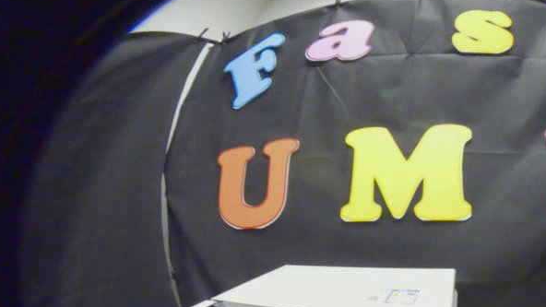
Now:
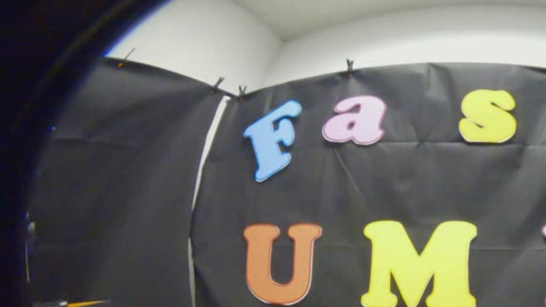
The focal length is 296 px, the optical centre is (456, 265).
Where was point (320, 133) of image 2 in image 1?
[303, 55]
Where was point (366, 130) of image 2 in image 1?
[352, 47]
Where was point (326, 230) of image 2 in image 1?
[305, 143]
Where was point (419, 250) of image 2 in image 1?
[406, 154]
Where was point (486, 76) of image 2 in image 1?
[481, 1]
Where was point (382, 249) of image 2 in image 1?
[365, 156]
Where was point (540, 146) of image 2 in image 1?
[539, 59]
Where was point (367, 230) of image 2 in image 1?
[349, 137]
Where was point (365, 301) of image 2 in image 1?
[345, 214]
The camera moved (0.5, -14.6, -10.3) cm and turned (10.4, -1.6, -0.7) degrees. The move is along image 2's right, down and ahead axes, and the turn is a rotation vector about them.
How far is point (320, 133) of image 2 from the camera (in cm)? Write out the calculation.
Same point in image 1: (303, 55)
Lens distortion: too large to triangulate
Depth: about 88.6 cm
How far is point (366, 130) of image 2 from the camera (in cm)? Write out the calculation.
Same point in image 1: (352, 47)
Lens distortion: too large to triangulate
Depth: about 90.7 cm
